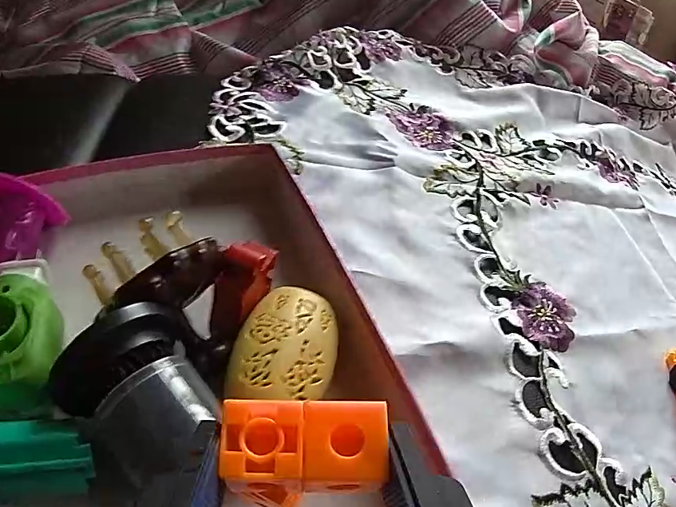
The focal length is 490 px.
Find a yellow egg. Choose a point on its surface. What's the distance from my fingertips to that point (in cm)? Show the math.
Where the fingertips would meet: at (299, 433), depth ~ 13.1 cm
Yellow egg: at (282, 346), depth ~ 19.5 cm
Ahead = object depth - fingertip depth = 19.5 - 13.1 = 6.4 cm
Right of the fingertips ~ -0.7 cm
Down from the fingertips ~ -1.8 cm
Total distance = sqrt(ahead**2 + right**2 + down**2) = sqrt(6.4**2 + (-0.7)**2 + (-1.8)**2) = 6.7 cm
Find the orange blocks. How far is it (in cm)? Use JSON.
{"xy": [306, 438], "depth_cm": 10.7}
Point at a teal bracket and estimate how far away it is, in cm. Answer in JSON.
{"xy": [2, 450], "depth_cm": 13.9}
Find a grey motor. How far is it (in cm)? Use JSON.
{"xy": [138, 378], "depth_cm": 15.9}
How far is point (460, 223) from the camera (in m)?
0.332
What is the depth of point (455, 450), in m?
0.211
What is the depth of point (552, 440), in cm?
21.9
